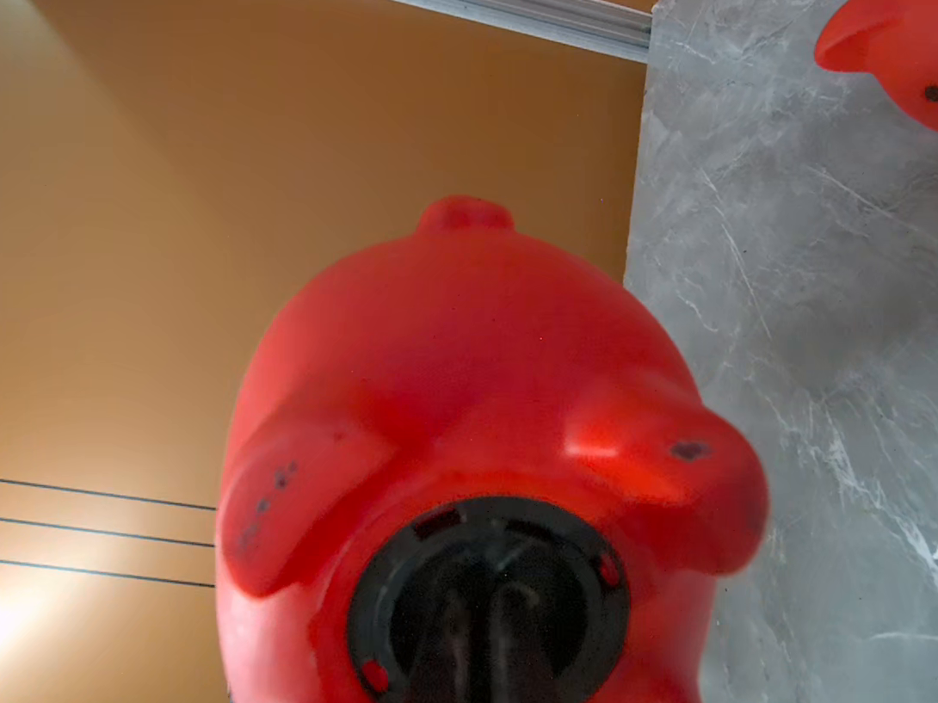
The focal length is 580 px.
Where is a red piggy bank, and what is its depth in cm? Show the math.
Location: (472, 396)
Edge pixels: (219, 507), (768, 507)
Span in the image = 768 - 219 = 549 px
Actual span ≈ 7.0 cm
Depth = focal length · actual span / span in the image = 580 · 7.0 / 549 = 7.4 cm
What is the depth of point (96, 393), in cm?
62.4
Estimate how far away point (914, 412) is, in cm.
27.4
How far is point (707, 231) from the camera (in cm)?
49.5
